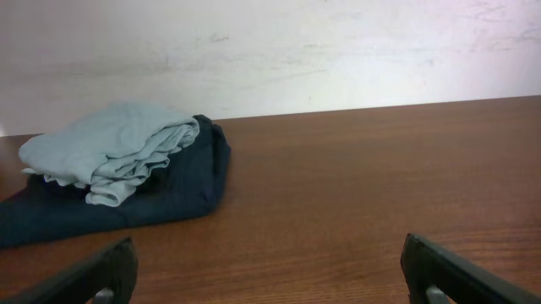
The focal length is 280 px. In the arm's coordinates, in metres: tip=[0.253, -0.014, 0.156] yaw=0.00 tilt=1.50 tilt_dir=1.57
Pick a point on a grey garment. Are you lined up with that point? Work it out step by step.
Grey garment: at (104, 153)
Spot straight below the gripper: below the picture
Offset right in the picture ~ -0.201 m
Offset up in the picture ~ 0.213 m
Picture right, in the arm's axes = (cos(yaw), sin(yaw)) = (cos(0.00), sin(0.00)) = (1.000, 0.000)
Picture up, in the arm's axes = (-sin(yaw), cos(yaw)) = (0.000, 1.000)
Move = offset right * picture right + offset up * picture up = -0.201 * (1.000, 0.000) + 0.213 * (0.000, 1.000) = (-0.201, 0.213) m
New position = tip + move = (0.253, -0.014) + (-0.201, 0.213) = (0.052, 0.199) m
Length of the move = sqrt((-0.201)**2 + 0.213**2) = 0.293 m
Lined up (within 0.02 m)? 0.293 >= 0.02, so no
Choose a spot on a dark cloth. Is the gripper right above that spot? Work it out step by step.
Dark cloth: at (46, 214)
Spot straight below the gripper: below the picture
Offset right in the picture ~ -0.265 m
Offset up in the picture ~ 0.169 m
Picture right, in the arm's axes = (cos(yaw), sin(yaw)) = (cos(0.00), sin(0.00)) = (1.000, 0.000)
Picture up, in the arm's axes = (-sin(yaw), cos(yaw)) = (0.000, 1.000)
Move = offset right * picture right + offset up * picture up = -0.265 * (1.000, 0.000) + 0.169 * (0.000, 1.000) = (-0.265, 0.169) m
New position = tip + move = (0.253, -0.014) + (-0.265, 0.169) = (-0.012, 0.155) m
Length of the move = sqrt((-0.265)**2 + 0.169**2) = 0.314 m
Lined up (within 0.02 m)? 0.314 >= 0.02, so no
